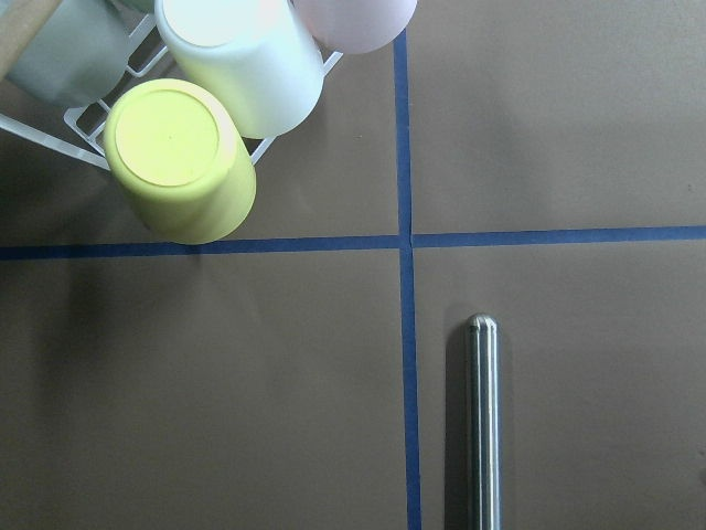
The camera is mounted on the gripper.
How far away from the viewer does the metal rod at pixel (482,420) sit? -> 35.5cm.
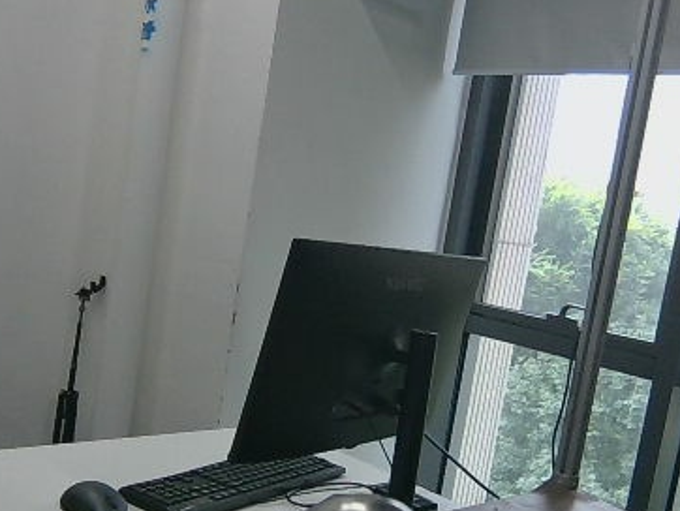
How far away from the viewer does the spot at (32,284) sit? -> 276.8cm.
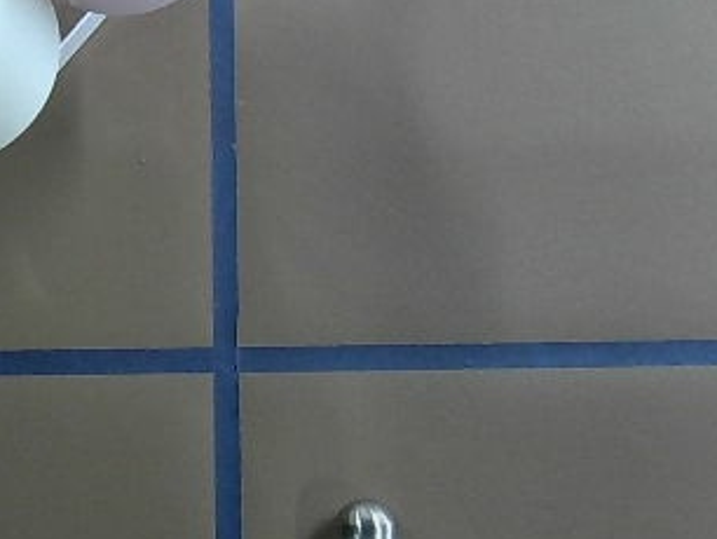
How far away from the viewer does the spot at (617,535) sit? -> 41.5cm.
